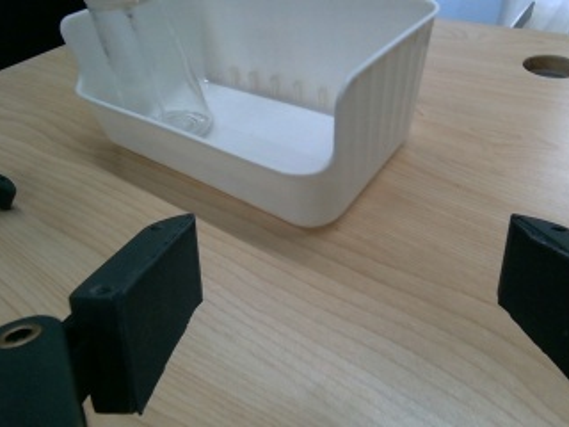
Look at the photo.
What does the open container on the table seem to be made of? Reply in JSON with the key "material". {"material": "plastic"}
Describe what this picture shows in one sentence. A white plastic bin holding a clear bottle-like container sits on a light wood-grain table, with the dark jaws of a gripper in the foreground.
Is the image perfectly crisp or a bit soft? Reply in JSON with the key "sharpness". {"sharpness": "a bit soft"}
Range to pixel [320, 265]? 210 millimeters
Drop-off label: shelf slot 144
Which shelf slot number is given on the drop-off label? The label gives shelf slot 144.
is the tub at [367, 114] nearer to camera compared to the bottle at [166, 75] Yes
